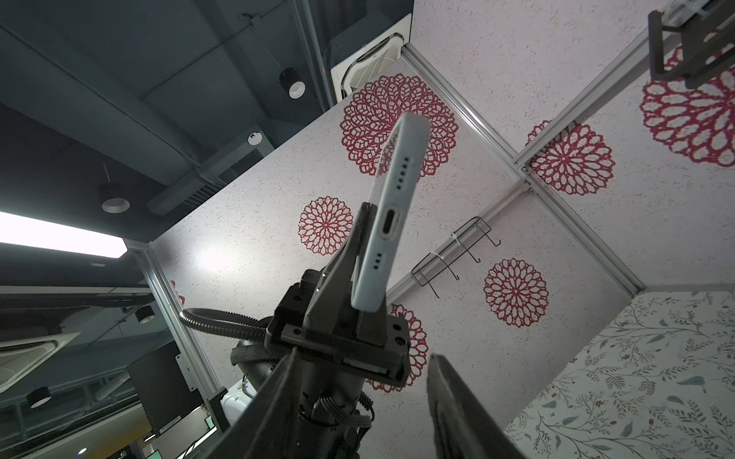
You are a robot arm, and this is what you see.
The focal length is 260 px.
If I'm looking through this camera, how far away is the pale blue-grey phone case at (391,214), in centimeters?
9.0 centimeters
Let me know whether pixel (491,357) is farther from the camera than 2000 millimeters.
no
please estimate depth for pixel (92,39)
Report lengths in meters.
1.855 meters
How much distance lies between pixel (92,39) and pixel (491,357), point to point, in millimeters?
3034 millimeters
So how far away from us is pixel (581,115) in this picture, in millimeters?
558 millimeters
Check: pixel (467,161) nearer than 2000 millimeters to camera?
yes
